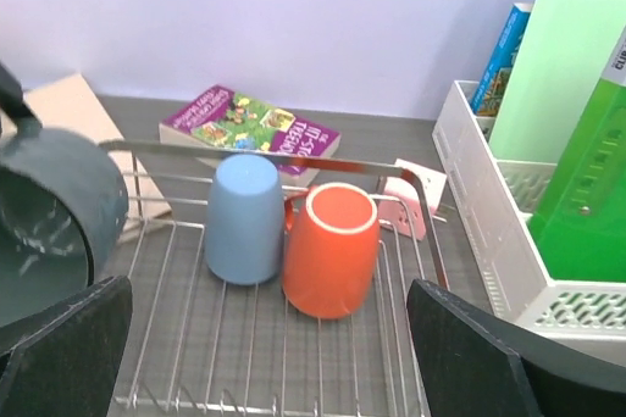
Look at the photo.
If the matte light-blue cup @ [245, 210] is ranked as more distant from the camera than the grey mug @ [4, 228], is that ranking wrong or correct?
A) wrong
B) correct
B
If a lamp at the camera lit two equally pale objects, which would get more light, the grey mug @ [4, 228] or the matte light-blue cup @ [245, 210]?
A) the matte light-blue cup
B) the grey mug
B
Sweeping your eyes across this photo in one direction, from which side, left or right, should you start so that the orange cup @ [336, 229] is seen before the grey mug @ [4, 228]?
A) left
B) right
B
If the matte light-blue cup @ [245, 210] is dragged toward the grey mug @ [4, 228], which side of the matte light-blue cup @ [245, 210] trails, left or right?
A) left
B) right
B
